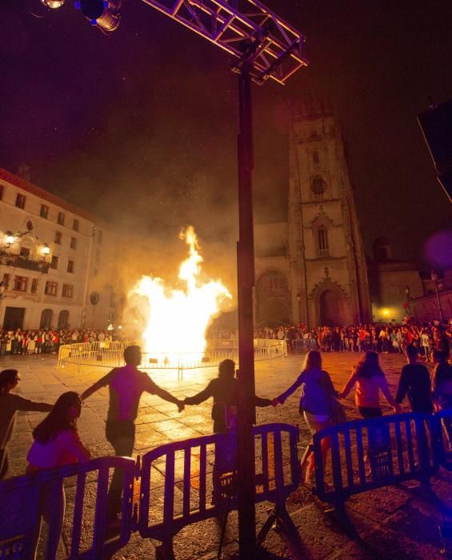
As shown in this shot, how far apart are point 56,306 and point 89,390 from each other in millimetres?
30118

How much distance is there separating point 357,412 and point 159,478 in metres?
5.06

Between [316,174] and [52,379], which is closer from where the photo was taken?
[52,379]

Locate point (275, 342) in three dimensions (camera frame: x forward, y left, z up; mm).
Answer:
(18156, -3250, -4063)

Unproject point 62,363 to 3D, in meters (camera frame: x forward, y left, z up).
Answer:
(14.11, 8.35, -4.26)

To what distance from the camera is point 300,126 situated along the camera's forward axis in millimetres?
37844

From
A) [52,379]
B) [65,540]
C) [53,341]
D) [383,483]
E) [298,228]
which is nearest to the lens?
[65,540]

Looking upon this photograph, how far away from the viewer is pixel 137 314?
42.6 m

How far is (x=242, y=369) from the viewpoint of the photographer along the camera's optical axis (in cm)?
257

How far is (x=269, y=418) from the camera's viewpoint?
6371 millimetres

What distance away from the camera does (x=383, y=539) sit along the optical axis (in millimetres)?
2805

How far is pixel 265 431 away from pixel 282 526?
953 mm

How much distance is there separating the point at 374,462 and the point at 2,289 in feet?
87.7

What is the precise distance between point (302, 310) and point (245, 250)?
31.2 m

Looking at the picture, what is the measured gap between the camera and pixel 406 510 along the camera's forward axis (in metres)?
3.26

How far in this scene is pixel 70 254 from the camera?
32.0 metres

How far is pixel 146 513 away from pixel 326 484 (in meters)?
2.07

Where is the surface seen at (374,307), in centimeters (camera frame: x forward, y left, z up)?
(3969, -2120, -395)

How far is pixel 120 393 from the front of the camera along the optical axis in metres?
3.57

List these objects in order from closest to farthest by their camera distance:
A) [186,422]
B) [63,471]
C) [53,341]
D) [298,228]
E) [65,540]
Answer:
1. [63,471]
2. [65,540]
3. [186,422]
4. [53,341]
5. [298,228]

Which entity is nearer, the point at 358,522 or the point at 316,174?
the point at 358,522

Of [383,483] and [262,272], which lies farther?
[262,272]

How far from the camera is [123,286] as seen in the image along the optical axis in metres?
42.6
